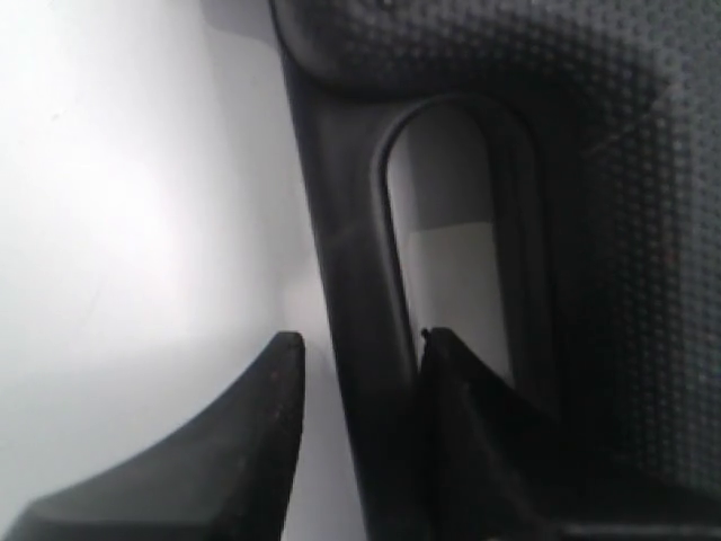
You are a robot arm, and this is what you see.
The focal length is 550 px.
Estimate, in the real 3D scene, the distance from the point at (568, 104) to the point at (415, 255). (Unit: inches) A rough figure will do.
~2 in.
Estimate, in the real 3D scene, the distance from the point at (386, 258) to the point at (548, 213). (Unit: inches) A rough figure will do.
~1 in.
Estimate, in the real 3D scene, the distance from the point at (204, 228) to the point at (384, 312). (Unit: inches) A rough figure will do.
~2 in.
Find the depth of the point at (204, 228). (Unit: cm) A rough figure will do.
~12 cm.
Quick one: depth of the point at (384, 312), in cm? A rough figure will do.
~10 cm.
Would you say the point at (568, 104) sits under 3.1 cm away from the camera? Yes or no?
No.
